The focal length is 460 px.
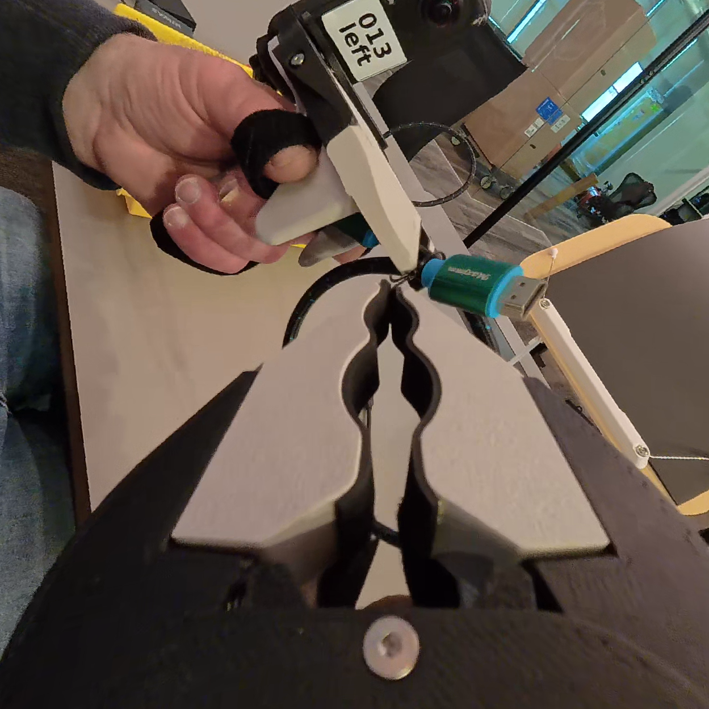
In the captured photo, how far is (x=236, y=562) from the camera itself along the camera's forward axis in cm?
6.5

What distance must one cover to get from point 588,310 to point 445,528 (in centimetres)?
53.8

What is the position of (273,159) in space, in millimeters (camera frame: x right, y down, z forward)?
(-30, -74, 171)

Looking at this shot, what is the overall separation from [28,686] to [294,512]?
0.033 m

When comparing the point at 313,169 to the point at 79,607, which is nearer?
the point at 79,607

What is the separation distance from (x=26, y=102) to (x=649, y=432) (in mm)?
576

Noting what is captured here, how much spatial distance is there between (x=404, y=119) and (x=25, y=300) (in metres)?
1.306

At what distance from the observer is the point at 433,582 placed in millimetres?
386

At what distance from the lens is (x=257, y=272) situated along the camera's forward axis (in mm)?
530

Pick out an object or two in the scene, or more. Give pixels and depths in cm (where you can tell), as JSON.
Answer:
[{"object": "black cable", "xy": [315, 296]}, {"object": "HDMI plug", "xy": [474, 284], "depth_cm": 13.7}, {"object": "grey bench", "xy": [138, 348], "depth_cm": 39.1}]

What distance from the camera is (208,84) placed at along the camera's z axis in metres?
0.194

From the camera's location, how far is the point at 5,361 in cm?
35.8

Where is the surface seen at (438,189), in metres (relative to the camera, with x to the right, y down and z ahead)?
(0.623, -1.200, 3.216)

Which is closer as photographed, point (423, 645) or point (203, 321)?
point (423, 645)

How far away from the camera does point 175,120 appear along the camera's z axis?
0.206m

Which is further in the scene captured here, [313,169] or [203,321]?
[203,321]

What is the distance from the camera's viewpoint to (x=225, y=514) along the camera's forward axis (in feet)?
0.230

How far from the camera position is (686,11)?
3.587 metres
